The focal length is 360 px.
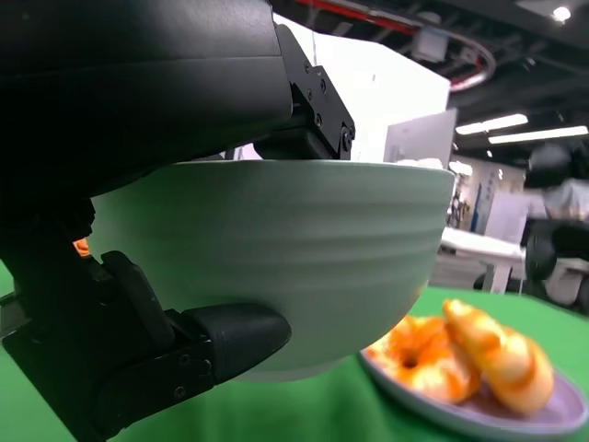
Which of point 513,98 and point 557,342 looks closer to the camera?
point 557,342

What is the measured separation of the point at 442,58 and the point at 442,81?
98.50 inches

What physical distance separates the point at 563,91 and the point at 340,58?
4234mm

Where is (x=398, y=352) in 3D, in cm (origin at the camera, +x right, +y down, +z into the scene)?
(10.1, 13.4, 37.1)

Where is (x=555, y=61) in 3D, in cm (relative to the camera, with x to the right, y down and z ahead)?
(304.9, -193.2, 425.1)

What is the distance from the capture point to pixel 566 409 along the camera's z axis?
30.4 cm

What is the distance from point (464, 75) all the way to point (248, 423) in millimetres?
5748

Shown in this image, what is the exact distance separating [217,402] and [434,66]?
5.547m

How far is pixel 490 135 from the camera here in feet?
18.424

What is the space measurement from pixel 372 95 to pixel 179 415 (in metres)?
2.262

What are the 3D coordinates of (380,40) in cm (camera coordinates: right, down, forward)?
(106.7, -242.9, 477.9)

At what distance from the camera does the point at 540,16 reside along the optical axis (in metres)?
3.727

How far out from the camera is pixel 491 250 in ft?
4.024

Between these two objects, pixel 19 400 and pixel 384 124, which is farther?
pixel 384 124

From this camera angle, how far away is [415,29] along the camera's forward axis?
443.9cm

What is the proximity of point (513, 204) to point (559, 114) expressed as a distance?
143.7 centimetres

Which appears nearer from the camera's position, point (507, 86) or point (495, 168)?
point (507, 86)

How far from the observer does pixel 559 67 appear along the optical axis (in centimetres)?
438.7

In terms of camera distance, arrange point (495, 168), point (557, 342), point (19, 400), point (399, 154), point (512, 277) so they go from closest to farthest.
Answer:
point (19, 400), point (557, 342), point (512, 277), point (399, 154), point (495, 168)

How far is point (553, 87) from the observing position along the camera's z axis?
15.510 ft

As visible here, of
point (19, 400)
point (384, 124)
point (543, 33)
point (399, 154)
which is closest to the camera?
point (19, 400)

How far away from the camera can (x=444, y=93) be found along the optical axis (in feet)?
8.176

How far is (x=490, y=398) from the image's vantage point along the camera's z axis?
0.331m
